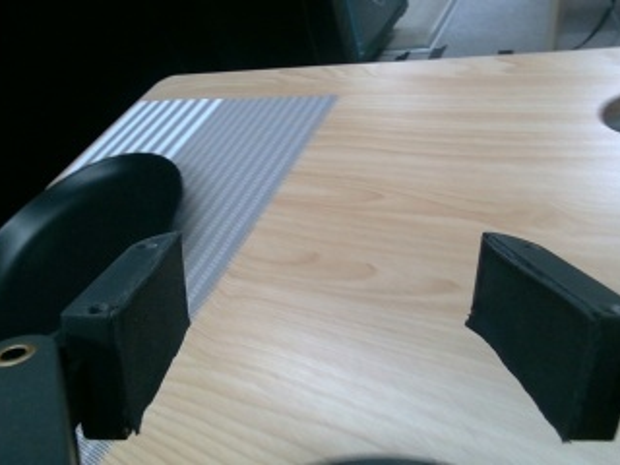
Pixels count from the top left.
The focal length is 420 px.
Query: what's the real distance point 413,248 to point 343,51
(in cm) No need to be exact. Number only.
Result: 143
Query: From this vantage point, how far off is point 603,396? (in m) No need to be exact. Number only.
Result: 0.07
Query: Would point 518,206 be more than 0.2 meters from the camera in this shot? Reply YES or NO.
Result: YES
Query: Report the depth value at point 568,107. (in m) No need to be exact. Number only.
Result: 0.31
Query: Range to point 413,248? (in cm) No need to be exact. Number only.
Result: 27
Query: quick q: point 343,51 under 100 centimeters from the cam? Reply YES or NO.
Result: NO
